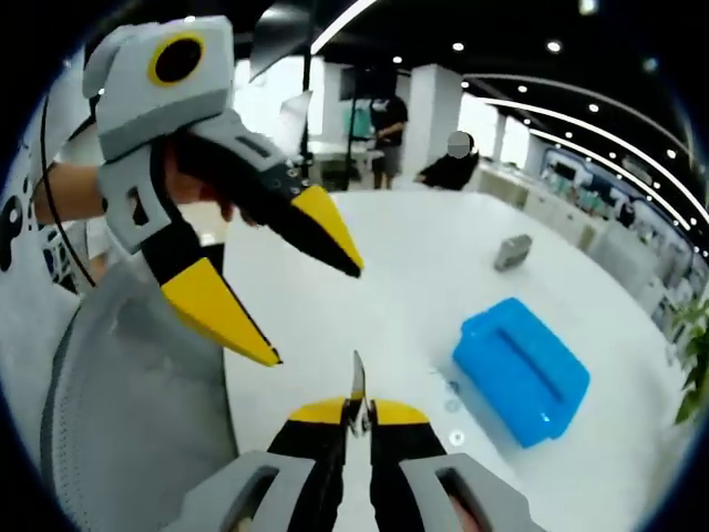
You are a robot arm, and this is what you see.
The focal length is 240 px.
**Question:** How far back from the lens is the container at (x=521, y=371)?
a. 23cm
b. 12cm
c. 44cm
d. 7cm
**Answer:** a.

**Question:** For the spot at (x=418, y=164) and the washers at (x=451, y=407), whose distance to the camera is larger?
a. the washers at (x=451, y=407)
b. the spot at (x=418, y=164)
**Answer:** b.

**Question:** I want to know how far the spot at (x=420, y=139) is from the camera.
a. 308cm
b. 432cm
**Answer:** a.

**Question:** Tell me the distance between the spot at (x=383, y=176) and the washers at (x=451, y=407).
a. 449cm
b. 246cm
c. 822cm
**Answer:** b.

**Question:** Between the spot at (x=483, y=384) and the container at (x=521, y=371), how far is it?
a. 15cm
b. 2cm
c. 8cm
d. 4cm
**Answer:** c.

